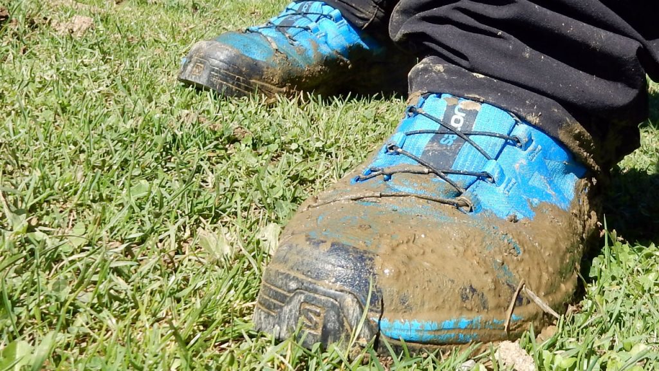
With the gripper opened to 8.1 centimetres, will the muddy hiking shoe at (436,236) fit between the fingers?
no
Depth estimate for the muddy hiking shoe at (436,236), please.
~48.7 centimetres
